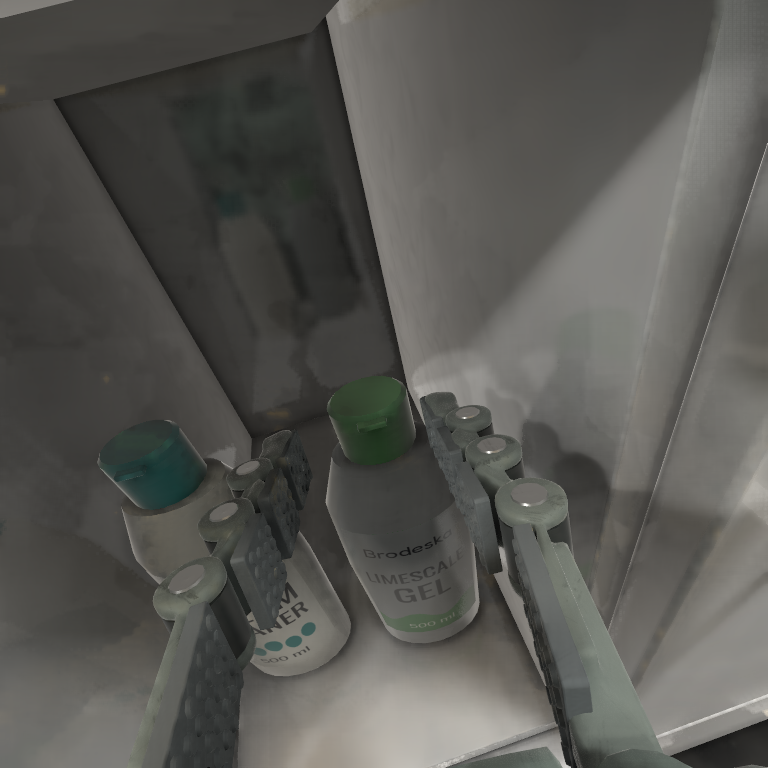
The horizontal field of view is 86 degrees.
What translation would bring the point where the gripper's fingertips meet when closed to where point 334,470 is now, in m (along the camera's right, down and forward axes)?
(-0.017, 0.013, 0.044)

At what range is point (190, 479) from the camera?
18.1 cm

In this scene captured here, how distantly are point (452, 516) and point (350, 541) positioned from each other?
54 millimetres

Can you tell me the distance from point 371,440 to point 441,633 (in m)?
0.18

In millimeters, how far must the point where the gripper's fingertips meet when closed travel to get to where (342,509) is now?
62

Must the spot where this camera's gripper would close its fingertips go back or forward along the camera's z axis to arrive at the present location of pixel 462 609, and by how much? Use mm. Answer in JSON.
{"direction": "forward", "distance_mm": 122}

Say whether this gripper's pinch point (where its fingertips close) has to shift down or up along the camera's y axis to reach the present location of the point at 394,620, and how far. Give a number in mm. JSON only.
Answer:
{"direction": "down", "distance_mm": 125}

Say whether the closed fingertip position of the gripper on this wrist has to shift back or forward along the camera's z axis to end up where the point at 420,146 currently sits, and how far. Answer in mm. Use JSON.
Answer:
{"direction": "forward", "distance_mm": 28}

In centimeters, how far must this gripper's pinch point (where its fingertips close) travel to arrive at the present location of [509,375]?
6.2

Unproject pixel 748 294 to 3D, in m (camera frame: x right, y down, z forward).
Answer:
(0.059, -0.014, 0.067)

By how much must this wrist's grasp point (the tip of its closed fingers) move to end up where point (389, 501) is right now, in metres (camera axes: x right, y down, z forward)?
(0.009, 0.027, 0.042)

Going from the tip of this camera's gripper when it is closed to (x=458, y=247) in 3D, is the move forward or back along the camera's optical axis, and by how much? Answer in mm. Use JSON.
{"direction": "forward", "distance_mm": 19}

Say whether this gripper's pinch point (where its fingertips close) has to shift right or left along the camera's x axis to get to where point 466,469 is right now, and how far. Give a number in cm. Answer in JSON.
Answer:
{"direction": "right", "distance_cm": 2.8}

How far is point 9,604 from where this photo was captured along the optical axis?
0.492 ft

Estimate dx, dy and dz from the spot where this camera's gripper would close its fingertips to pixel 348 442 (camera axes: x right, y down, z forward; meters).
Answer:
(-0.009, -0.002, 0.029)

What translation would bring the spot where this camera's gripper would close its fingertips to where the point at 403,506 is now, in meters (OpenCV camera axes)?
(0.015, 0.030, 0.044)

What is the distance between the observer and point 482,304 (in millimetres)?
159

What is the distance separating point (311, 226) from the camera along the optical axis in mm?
374

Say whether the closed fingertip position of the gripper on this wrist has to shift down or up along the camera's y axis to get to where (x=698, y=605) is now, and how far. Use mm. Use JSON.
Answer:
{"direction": "down", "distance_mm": 35}
